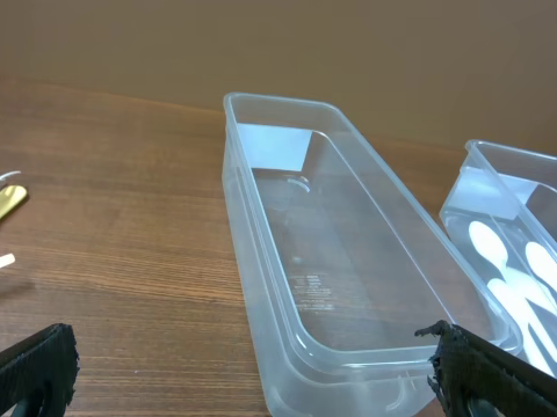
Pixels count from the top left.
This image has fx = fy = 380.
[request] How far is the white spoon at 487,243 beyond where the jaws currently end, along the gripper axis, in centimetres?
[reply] ~29.6 centimetres
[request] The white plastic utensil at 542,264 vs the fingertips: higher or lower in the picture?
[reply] Higher
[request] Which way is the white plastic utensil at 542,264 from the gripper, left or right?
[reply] Right
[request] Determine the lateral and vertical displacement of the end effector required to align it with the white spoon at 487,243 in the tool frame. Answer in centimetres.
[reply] 26.2 centimetres right, then 15.1 centimetres down
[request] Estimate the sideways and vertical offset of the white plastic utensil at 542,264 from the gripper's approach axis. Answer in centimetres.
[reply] 30.3 centimetres right, then 15.5 centimetres down
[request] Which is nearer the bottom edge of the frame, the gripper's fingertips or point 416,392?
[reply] Point 416,392
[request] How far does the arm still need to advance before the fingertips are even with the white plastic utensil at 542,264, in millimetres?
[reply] ~261 millimetres
